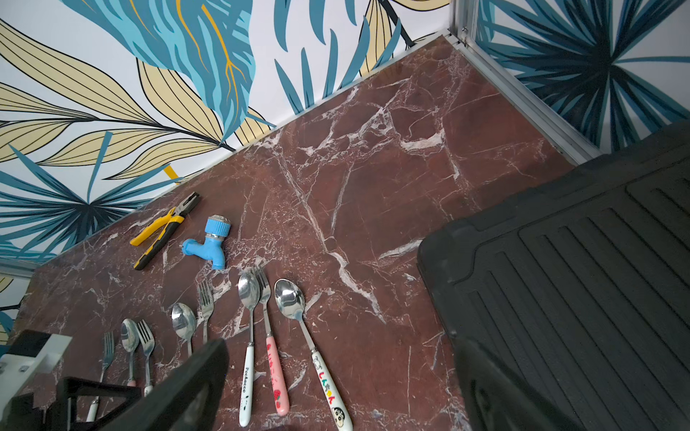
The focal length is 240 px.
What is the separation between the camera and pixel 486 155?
0.33 metres

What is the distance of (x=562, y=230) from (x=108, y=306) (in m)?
0.71

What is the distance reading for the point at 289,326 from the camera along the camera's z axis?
1.084 feet

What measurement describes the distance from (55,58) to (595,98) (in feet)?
2.48

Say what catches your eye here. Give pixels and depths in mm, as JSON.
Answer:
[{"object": "white-handled spoon", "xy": [245, 380], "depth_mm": 310}]

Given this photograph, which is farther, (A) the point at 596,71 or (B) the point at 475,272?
(A) the point at 596,71

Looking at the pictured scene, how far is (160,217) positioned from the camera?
1.637ft

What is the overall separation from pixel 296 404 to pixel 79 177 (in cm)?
60.8

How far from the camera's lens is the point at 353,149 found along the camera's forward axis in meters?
0.41

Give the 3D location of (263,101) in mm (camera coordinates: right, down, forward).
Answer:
(-155, -212, 495)

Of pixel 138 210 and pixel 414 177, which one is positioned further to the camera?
pixel 138 210

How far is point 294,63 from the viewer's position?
455 mm

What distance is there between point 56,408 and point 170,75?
0.44 metres

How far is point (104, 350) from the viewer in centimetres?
43.0

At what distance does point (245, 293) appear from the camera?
0.36 metres

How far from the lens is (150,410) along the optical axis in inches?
2.54

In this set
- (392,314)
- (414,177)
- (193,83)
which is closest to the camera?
(392,314)

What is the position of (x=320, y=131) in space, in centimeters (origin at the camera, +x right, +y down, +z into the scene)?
(-3.7, -14.4, 46.1)
